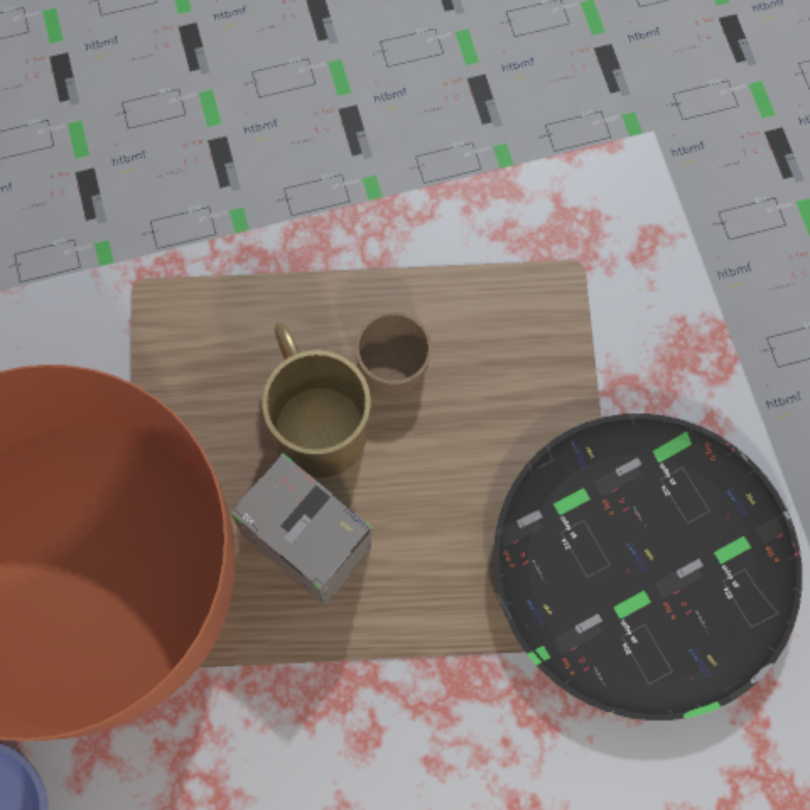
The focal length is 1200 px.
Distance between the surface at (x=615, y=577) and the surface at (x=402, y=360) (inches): 9 inches
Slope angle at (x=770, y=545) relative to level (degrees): 33°
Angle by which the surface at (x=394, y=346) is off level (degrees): 0°
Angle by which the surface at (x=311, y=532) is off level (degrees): 0°
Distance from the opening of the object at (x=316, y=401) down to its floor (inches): 3 inches
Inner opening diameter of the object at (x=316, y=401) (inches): 3 inches
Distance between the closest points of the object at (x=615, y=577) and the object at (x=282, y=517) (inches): 4 inches
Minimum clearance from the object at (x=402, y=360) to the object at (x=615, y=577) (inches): 4 inches
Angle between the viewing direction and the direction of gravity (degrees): 16°
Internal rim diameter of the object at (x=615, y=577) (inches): 9 inches
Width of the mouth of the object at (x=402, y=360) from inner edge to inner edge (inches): 2 inches
